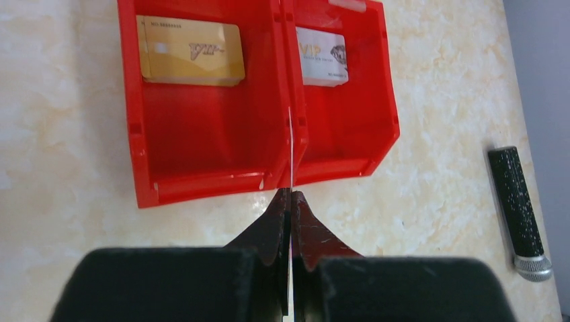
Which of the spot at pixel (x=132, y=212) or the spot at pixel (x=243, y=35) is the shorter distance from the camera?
the spot at pixel (x=132, y=212)

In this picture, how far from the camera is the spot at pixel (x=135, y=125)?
about 18.5 centimeters

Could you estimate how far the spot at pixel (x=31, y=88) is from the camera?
about 22.5 centimeters

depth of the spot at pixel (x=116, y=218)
about 24.4 centimeters

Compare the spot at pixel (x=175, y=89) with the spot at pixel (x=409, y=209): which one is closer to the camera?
the spot at pixel (x=175, y=89)

